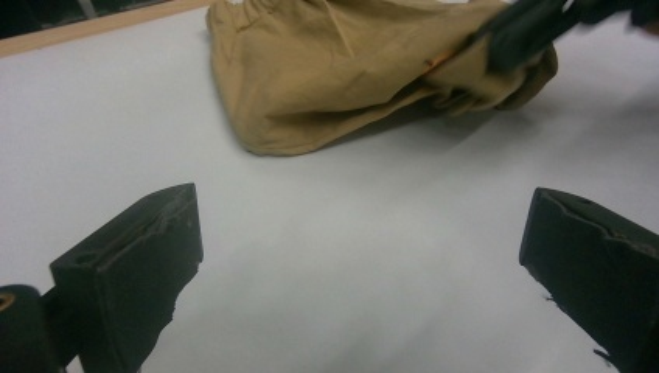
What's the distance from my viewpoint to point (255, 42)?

That's 297 millimetres.

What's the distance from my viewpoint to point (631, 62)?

That's 316 millimetres.

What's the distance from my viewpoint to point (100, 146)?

That's 228 millimetres.

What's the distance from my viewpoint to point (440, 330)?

That's 152 millimetres.

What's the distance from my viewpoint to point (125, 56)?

That's 309 millimetres.

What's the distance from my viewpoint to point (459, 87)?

That's 210 millimetres.

